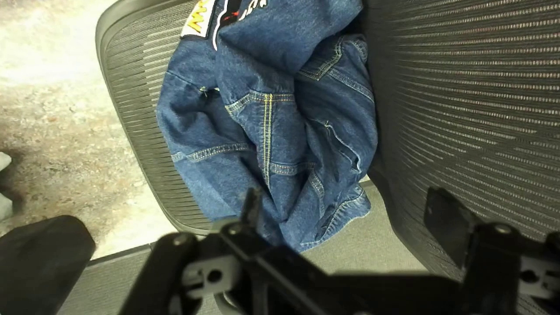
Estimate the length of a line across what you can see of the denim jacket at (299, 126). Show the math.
Actual size ≈ 33.7 cm
Endpoints: (159, 126), (376, 126)
Size in the image = 376 - 159 = 217 px
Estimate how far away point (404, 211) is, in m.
0.469
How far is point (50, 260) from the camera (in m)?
1.019
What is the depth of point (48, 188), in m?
1.157
